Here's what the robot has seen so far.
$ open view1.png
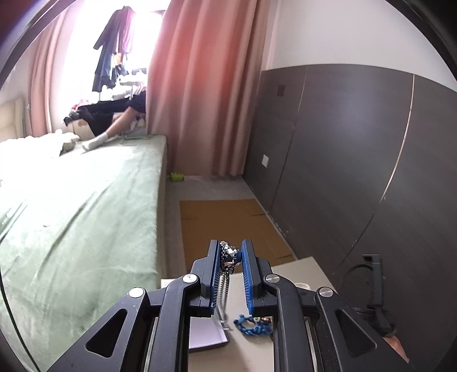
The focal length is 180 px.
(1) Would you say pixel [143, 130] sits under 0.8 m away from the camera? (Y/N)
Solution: N.
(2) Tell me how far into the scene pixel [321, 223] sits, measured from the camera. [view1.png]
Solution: Depth: 0.9 m.
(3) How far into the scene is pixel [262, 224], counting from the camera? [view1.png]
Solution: It's roughly 1.3 m from the lens.
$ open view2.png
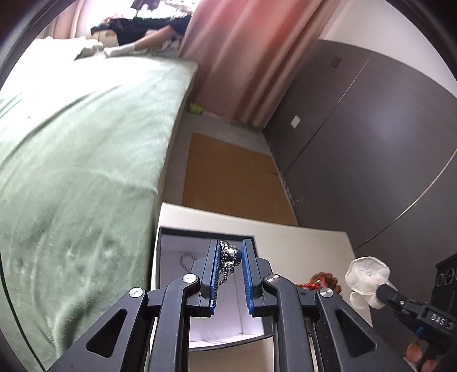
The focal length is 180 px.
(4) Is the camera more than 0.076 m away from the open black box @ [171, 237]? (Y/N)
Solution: Y.
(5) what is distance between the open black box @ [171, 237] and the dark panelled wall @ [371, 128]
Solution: Around 1.0 m, point to point.
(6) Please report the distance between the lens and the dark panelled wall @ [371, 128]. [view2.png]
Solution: It's roughly 0.6 m from the lens.
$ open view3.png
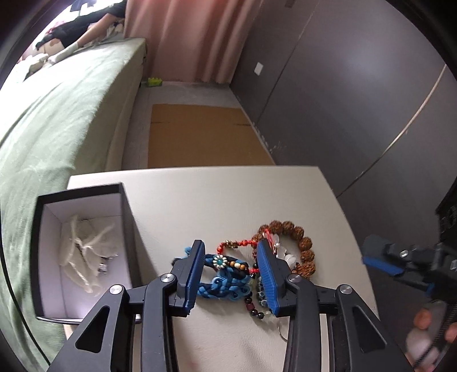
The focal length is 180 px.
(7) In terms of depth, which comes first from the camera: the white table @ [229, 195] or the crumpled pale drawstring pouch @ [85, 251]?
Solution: the crumpled pale drawstring pouch
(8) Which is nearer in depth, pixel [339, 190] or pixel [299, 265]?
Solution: Pixel [299, 265] is closest.
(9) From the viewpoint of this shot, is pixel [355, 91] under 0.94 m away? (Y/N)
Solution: Y.
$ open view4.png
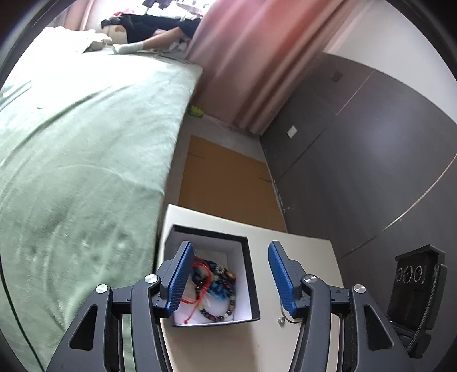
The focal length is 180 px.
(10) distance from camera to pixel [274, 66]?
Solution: The depth is 1.1 m.
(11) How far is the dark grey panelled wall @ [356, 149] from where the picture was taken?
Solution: Maybe 0.7 m.
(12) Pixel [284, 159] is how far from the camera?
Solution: Around 1.3 m.
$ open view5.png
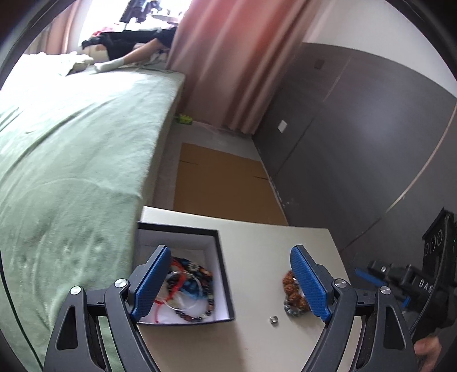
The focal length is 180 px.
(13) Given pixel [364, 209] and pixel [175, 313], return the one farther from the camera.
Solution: The farther one is pixel [364, 209].
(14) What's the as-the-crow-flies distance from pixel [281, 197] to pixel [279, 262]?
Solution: It comes to 0.9 m.
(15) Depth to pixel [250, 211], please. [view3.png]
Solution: Pixel [250, 211] sits about 0.2 m away.
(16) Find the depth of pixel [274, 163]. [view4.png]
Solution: Roughly 1.4 m.
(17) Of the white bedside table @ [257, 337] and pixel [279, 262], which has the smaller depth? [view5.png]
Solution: It's the white bedside table @ [257, 337].
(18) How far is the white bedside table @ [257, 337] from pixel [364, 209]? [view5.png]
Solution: Best guess: 0.7 m.
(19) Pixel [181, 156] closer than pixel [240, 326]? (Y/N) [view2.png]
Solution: N.
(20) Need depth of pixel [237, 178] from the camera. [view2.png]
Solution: 1.1 m or so.
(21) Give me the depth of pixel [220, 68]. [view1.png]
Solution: 1.2 m or so.
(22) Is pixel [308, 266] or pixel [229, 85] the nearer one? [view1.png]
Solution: Pixel [308, 266] is closer to the camera.
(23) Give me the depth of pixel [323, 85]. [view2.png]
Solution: Maybe 0.9 m.
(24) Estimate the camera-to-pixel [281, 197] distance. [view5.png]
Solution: Close to 1.2 m.
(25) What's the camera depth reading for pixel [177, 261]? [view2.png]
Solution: Its depth is about 0.2 m.
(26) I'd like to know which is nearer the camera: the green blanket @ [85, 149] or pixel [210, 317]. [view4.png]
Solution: Should be pixel [210, 317].
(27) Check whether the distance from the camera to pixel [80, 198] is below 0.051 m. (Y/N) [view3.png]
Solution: N.
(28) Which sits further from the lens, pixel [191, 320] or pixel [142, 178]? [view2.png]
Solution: I'd go with pixel [142, 178].
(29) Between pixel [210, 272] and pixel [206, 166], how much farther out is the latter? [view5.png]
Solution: That's about 0.9 m.
